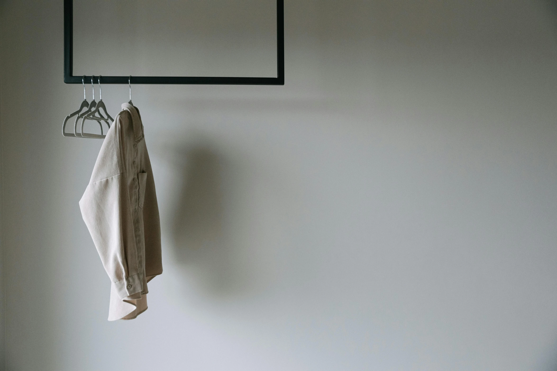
Operator: Tell me how far into the scene the shirt collar sits, measured from the camera. (in centimeters) A rough figure will do. Digits only.
Robot: 135
